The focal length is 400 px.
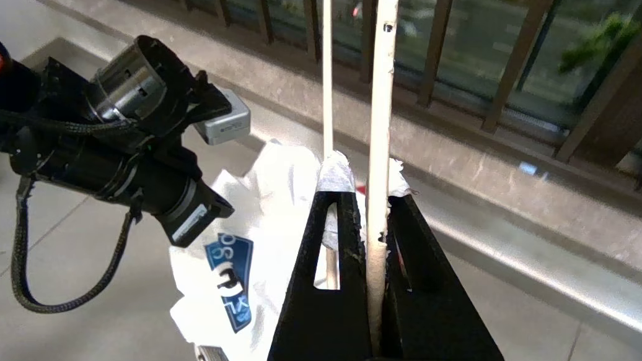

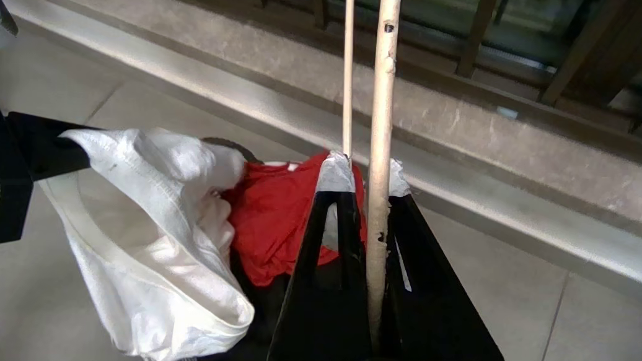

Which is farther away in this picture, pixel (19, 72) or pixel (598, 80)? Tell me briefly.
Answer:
Pixel (19, 72).
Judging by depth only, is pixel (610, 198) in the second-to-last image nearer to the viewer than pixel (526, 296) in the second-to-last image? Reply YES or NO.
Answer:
YES
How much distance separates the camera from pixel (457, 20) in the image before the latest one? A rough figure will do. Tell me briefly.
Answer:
Around 64cm.
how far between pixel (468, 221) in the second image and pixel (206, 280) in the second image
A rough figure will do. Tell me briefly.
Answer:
Roughly 61cm in a straight line.
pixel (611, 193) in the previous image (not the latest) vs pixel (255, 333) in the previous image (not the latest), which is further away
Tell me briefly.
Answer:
Farther: pixel (611, 193) in the previous image (not the latest)
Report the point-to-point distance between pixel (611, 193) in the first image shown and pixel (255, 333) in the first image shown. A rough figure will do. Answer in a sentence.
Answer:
I get 59cm.
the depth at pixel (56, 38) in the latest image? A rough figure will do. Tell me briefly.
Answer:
117cm, roughly.
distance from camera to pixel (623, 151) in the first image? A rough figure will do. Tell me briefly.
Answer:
Somewhere near 63cm.
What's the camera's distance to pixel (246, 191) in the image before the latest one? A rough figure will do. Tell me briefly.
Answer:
56cm or so.
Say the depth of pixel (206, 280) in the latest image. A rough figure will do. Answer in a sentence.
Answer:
Pixel (206, 280) in the latest image sits about 38cm away.
